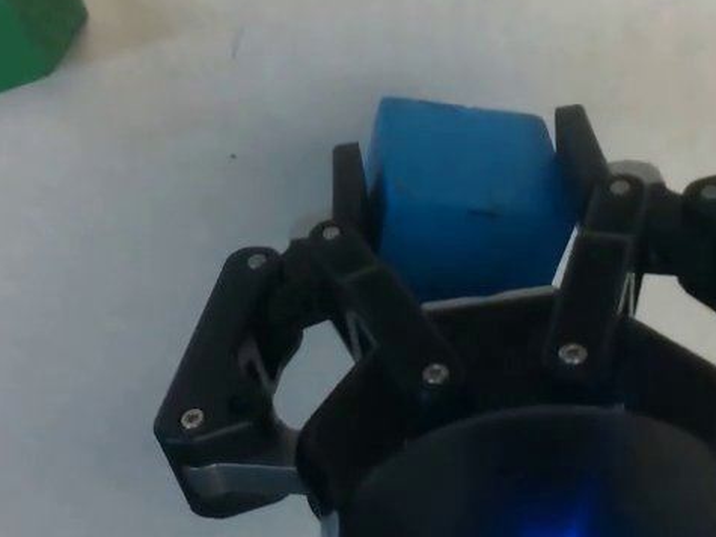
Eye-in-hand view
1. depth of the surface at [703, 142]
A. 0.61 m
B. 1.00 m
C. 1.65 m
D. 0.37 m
D
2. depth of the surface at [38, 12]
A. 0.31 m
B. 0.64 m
A
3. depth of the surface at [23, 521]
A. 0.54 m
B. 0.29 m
A
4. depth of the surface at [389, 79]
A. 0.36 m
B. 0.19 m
A
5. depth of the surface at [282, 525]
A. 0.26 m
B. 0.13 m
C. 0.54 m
C
